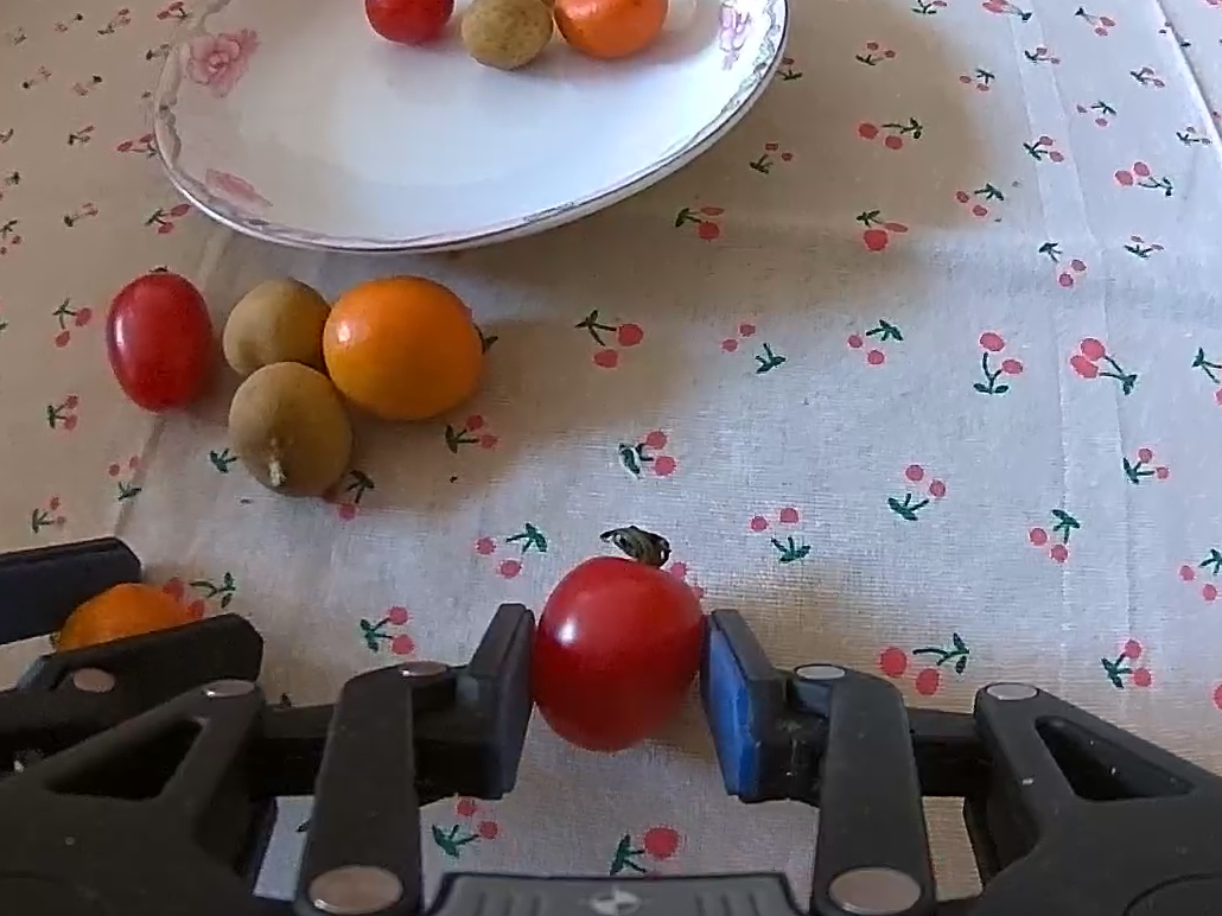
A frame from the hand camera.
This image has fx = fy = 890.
**Question:** Does the small orange at <398, 341> surpass 2.3 inches in width?
**Answer:** No.

**Question:** The small orange at <398, 341> and the white floral plate at <298, 126>: which of them is farther from the lens?
**Answer:** white floral plate

**Question:** Can you tell how far the red tomato at <160, 335> is from the camera? Use inches.
**Answer:** 7.6

